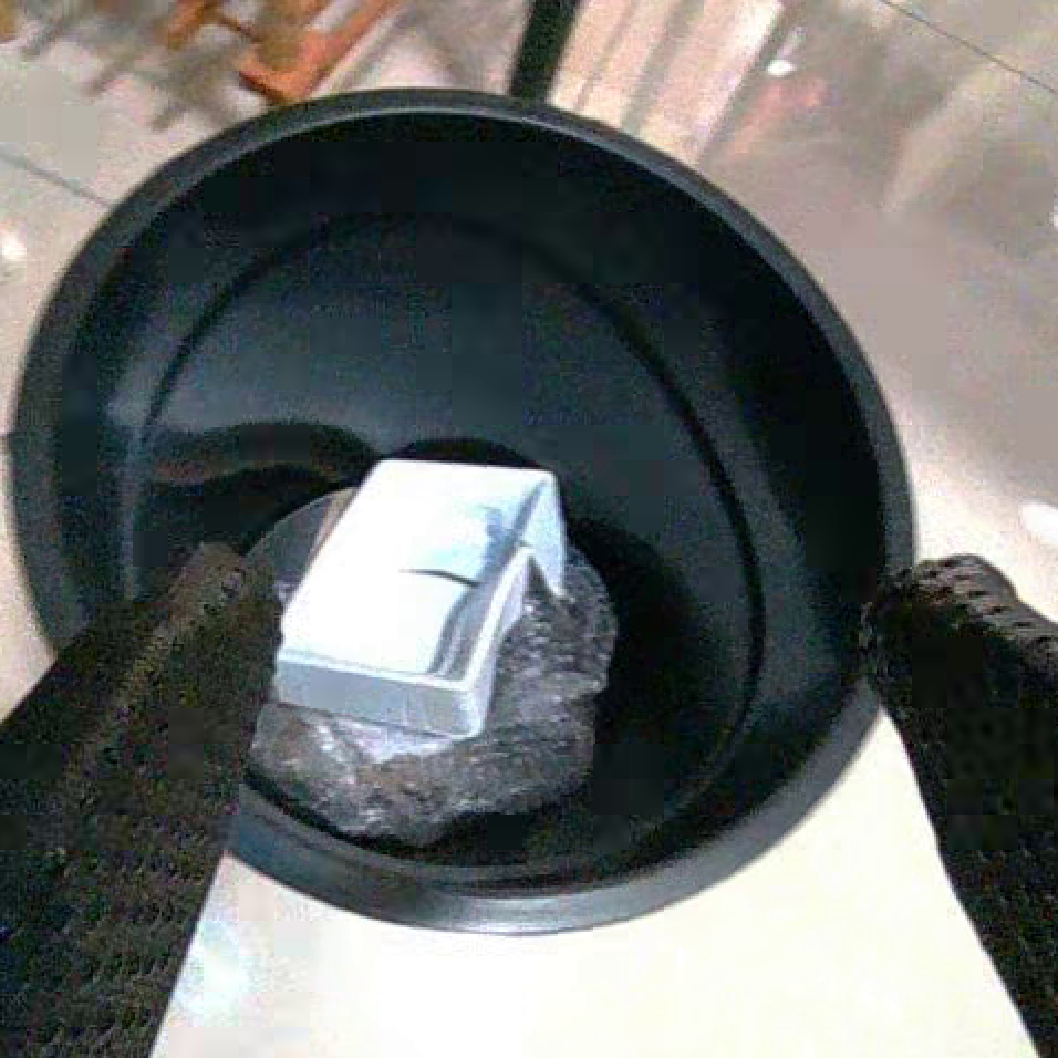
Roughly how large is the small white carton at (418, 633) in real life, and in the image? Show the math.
Physical span ≈ 12.0 cm
Edges: (405, 730), (443, 463)
Span in pixels = √((443 - 405)² + (730 - 463)²) = 270 px
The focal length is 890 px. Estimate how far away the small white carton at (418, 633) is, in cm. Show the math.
Distance = focal length × physical span / span in pixels = 890 × 12.0 / 270 = 39.6 cm
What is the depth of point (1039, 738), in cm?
7.1
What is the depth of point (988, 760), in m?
0.078
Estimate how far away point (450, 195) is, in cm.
29.3
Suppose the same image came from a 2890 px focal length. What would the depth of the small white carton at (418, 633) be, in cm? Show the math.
Distance = focal length × physical span / span in pixels = 2890 × 12.0 / 270 = 128.4 cm
